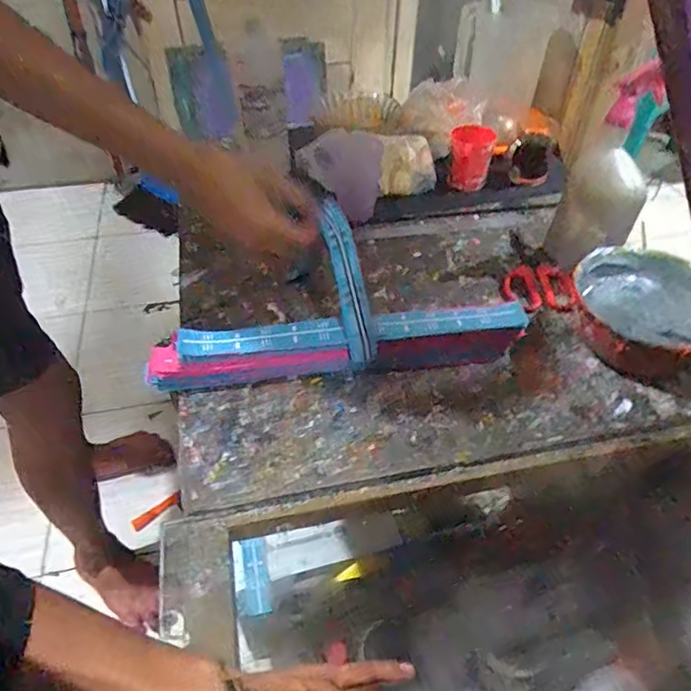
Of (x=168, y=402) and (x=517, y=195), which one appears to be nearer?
(x=168, y=402)

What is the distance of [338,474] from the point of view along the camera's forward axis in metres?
0.55

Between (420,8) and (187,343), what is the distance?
5.880 feet

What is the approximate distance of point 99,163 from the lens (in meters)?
0.55

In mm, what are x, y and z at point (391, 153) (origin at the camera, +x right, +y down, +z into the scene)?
(73, -303, 867)

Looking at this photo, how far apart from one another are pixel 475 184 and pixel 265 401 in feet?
1.76

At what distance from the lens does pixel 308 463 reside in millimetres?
555

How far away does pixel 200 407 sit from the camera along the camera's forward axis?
59.3 cm

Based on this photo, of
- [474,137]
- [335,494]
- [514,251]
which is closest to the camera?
[335,494]

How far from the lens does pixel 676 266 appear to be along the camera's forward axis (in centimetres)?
64.4

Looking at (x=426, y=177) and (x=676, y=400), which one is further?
(x=426, y=177)

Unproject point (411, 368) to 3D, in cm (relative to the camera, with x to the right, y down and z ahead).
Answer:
(7.6, 2.7, 63.4)

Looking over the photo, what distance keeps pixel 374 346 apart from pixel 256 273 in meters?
0.22

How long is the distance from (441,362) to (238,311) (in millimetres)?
299

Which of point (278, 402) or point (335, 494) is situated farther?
point (278, 402)

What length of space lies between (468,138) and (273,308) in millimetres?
417

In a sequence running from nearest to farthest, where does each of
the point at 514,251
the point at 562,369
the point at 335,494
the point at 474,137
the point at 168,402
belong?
the point at 335,494 < the point at 168,402 < the point at 562,369 < the point at 514,251 < the point at 474,137

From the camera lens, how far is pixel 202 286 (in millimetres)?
744

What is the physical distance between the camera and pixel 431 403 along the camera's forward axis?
1.985 feet

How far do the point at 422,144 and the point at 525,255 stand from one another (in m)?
0.27

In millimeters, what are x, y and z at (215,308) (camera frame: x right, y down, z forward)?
(-181, -52, 764)

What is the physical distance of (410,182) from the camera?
0.88 m

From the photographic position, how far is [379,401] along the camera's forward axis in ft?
2.00
